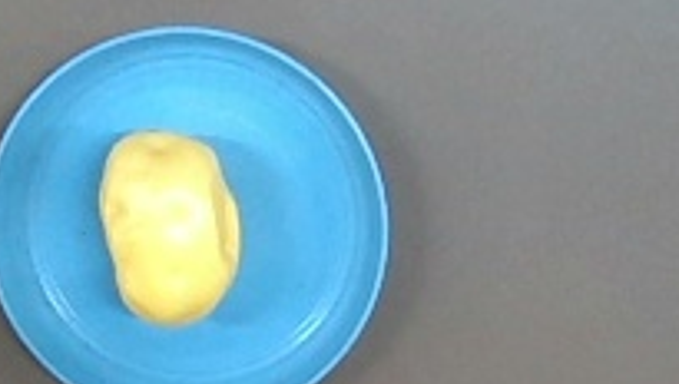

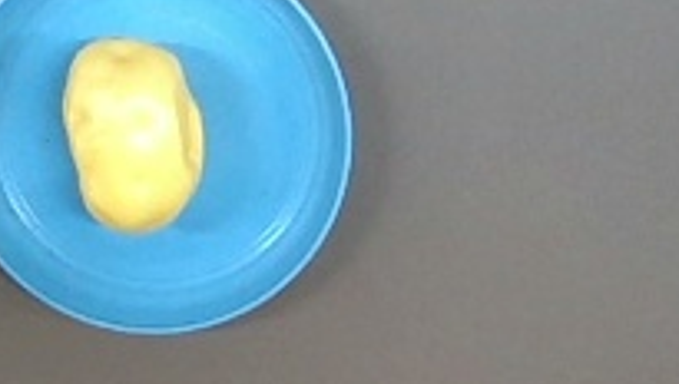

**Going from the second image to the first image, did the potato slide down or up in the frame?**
Down

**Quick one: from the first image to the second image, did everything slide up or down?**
Up

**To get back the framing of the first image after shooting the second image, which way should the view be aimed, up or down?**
Up

